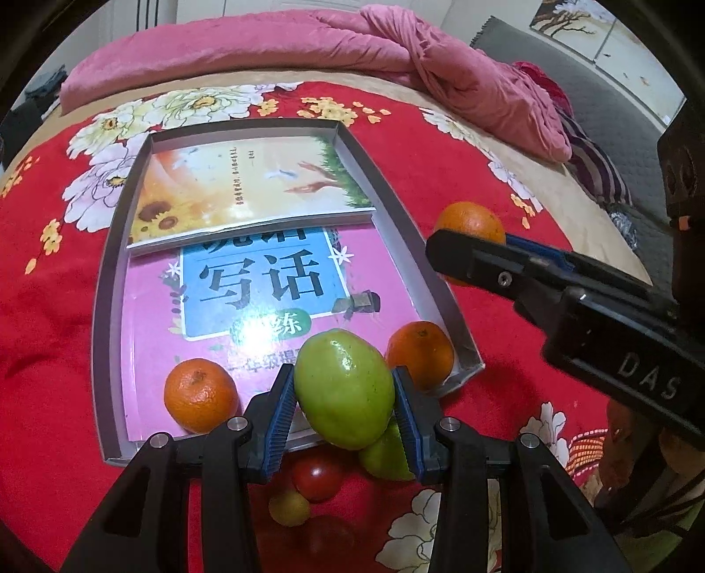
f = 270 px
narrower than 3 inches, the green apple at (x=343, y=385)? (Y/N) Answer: Y
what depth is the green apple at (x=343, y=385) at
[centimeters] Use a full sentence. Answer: From where the picture was taken, the green apple at (x=343, y=385) is about 9.4 centimeters away.
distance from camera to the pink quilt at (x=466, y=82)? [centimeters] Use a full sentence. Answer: The distance from the camera to the pink quilt at (x=466, y=82) is 41.1 centimeters.
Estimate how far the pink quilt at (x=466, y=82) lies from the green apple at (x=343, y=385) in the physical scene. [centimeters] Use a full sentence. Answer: In the real scene, the green apple at (x=343, y=385) and the pink quilt at (x=466, y=82) are separated by 66.0 centimeters, point to point.
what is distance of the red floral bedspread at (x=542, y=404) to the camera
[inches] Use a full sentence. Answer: From the viewpoint of this photo, the red floral bedspread at (x=542, y=404) is 7.2 inches away.
